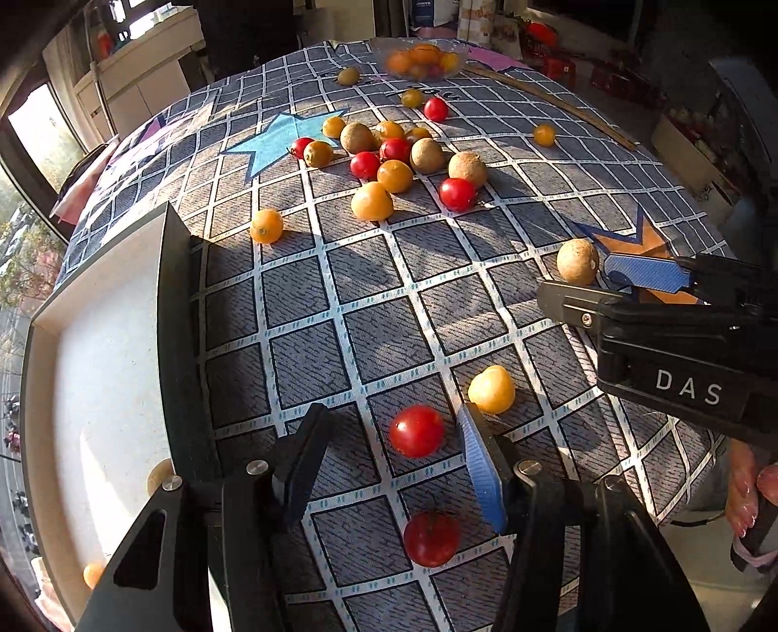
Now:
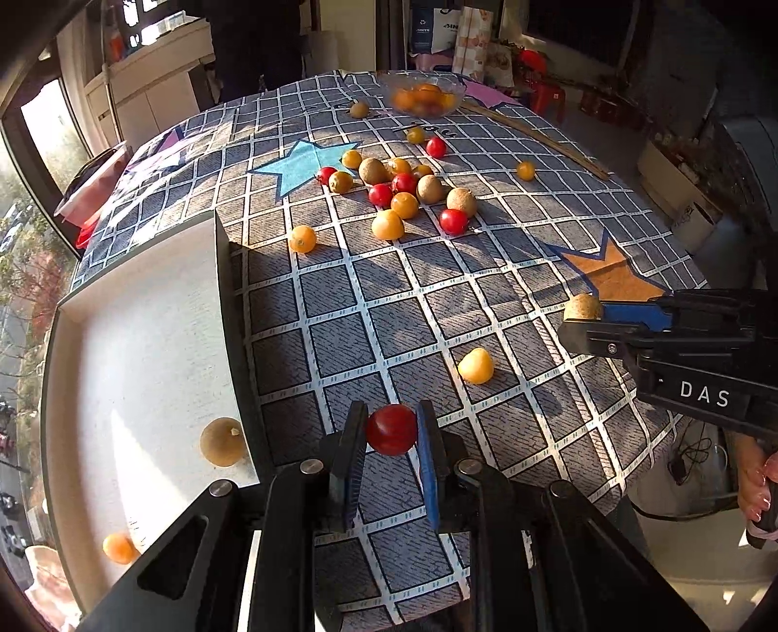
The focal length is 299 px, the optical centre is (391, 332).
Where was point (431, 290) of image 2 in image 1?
[427, 287]
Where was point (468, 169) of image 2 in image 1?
[476, 134]
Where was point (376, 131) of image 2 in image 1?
[366, 97]
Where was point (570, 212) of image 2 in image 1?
[599, 184]
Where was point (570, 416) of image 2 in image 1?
[603, 454]
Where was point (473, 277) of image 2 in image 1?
[484, 267]
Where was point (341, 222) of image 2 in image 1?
[316, 202]
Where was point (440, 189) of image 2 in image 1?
[440, 155]
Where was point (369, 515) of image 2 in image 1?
[344, 578]
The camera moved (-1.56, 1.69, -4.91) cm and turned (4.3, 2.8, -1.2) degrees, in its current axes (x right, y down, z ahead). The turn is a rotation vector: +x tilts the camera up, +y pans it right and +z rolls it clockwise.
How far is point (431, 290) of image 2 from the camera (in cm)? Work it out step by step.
Same point in image 1: (427, 287)
Lens distortion: small
Corrected for the turn = (427, 287) rotated by (-4.3, -2.8, 1.2) degrees = (413, 310)
Parallax in y = 310 - 290 = 20 px
Pixels from centre = 310 - 332 = -22 px
Depth = (focal length · move down - pixels from centre · move ahead) / parallax = (299 · 1.69 - (-22) · (-4.91)) / 20 = (505.31 - 108.02) / 20 = 397.29 / 20 = 19.9 cm
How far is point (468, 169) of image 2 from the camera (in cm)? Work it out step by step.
Same point in image 1: (476, 134)
Lens distortion: too large to triangulate
Estimated depth ≈ 28.0 cm
